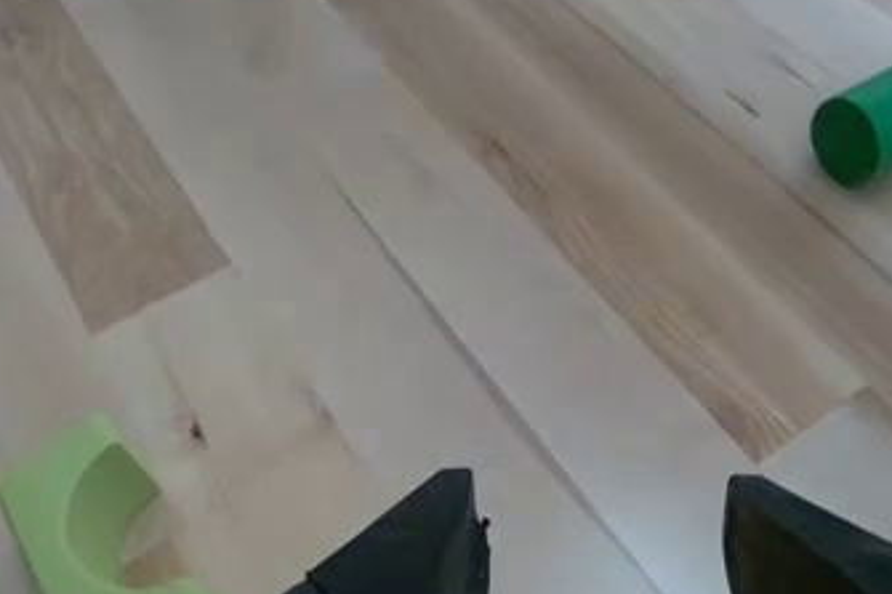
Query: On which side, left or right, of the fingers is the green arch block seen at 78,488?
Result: left
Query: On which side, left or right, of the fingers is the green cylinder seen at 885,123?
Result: right
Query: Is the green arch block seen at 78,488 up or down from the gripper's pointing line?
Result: down
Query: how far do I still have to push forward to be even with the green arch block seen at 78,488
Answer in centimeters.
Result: approx. 8.1 cm
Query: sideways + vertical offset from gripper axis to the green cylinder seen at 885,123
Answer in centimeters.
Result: 10.1 cm right and 3.0 cm up
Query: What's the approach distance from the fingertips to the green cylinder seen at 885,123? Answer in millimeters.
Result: approx. 178 mm
